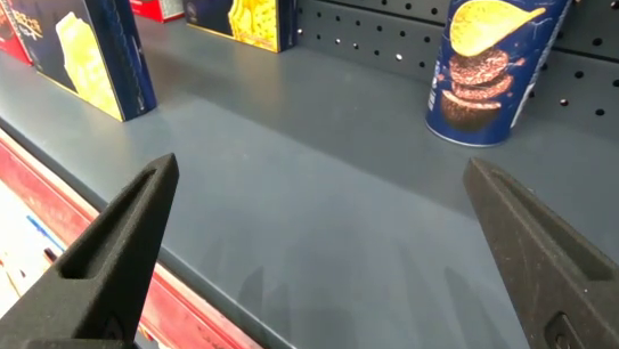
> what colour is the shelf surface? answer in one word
grey
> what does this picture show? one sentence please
a gripper's two dark fingers reach over a grey shelf with a few snack boxes and a cylindrical can on it.
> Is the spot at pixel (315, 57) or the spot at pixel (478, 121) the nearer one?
spot at pixel (478, 121)
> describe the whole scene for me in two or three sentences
a mostly empty grey shelf is seen from between two dark gripper fingers. some dark blue and yellow boxes stand toward the left, with bits of red packaging near them, and a blue can with a picture of a chip and sliced sausage stands at the back right. there's a perforated panel behind the shelf and a red strip along its front edge.
